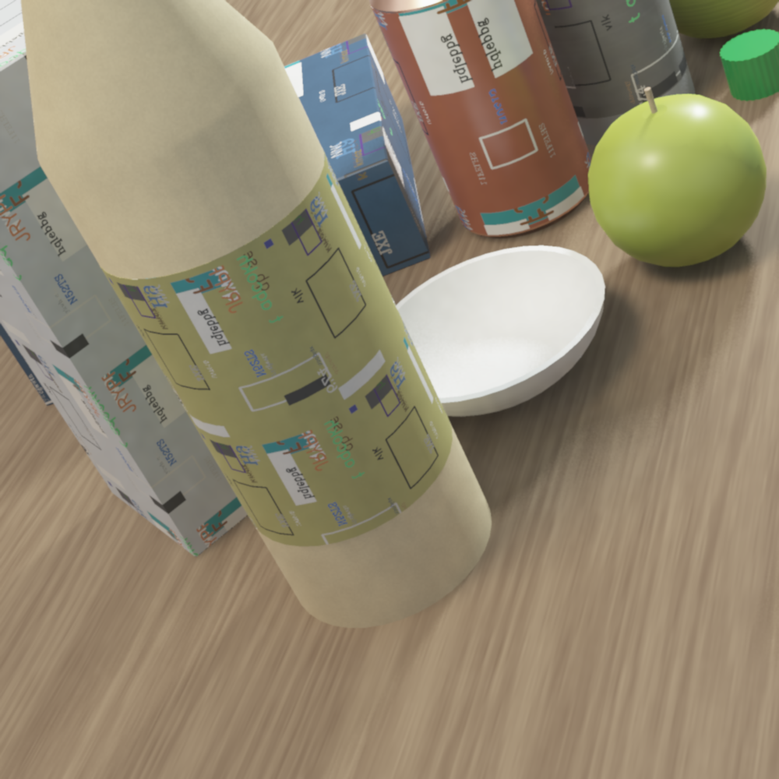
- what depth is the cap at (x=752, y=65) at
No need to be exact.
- About 66 centimetres
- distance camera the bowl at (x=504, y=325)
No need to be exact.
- About 60 centimetres
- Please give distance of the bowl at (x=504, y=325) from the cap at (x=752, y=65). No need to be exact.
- About 18 centimetres
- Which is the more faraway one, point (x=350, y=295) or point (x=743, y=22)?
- Point (x=743, y=22)
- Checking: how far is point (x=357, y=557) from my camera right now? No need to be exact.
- About 48 centimetres
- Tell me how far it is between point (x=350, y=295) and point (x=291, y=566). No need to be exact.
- About 10 centimetres
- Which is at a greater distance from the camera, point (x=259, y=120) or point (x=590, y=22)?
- Point (x=590, y=22)
